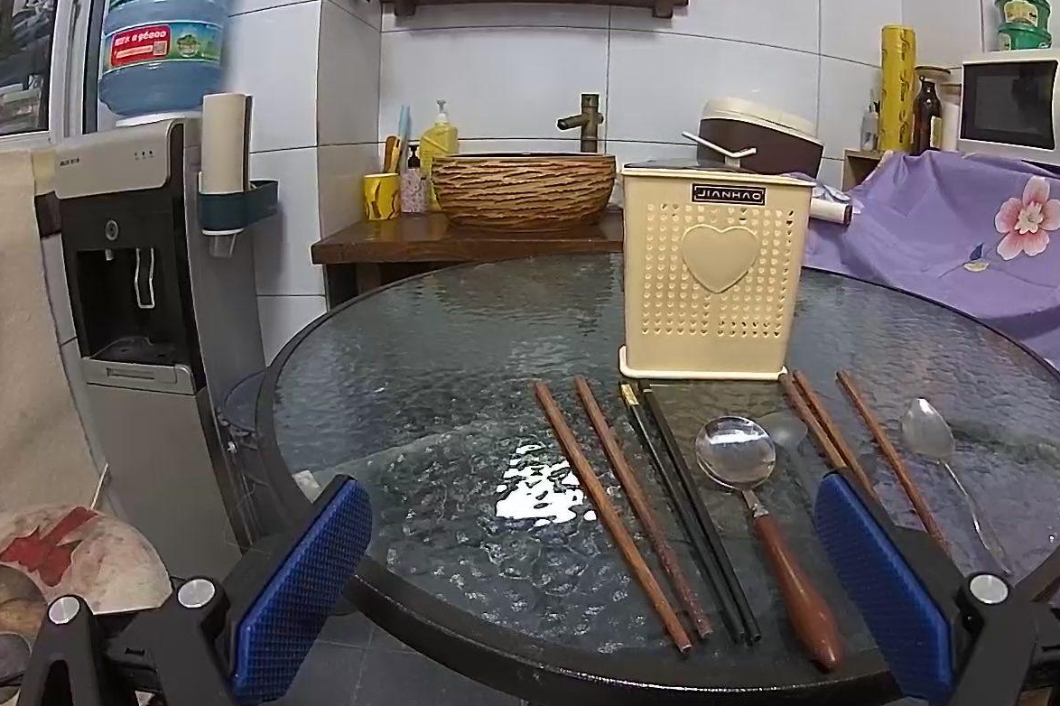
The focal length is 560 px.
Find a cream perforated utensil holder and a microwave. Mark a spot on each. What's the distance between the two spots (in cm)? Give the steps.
Cream perforated utensil holder: at (716, 284), depth ≈ 40.5 cm
Microwave: at (1039, 106), depth ≈ 78.8 cm
Gap in the image plane ≈ 90.0 cm
Depth gap = 78.8 - 40.5 = 38.3 cm
Total distance = √(gap in the image plane² + depth gap²) = √(90.0² + 38.3²) = 97.8 cm
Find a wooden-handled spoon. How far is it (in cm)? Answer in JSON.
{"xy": [746, 477], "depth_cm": 28.6}
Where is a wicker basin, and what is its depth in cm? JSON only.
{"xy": [525, 192], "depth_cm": 99.7}
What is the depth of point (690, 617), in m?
0.20
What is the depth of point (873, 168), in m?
1.35
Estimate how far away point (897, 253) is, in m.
0.91
